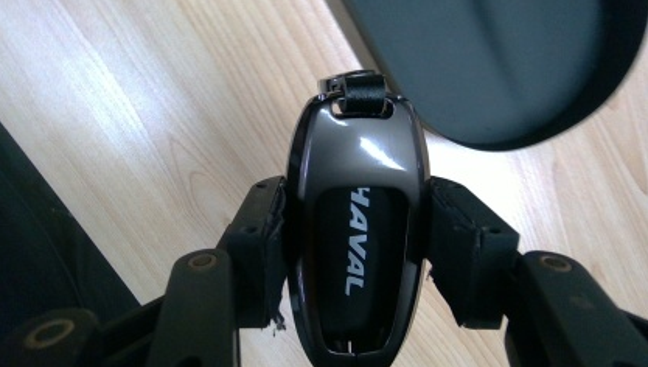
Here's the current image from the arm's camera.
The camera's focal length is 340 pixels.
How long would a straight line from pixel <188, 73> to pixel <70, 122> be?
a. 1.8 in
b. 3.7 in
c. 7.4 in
b
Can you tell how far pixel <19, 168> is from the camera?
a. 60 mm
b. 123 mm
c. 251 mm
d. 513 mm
c
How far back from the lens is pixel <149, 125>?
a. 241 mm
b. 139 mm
a
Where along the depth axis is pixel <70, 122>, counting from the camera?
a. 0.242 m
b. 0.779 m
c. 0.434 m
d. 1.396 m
a
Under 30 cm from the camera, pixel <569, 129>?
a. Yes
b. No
a
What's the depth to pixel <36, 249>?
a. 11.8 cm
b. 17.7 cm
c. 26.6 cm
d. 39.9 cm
c
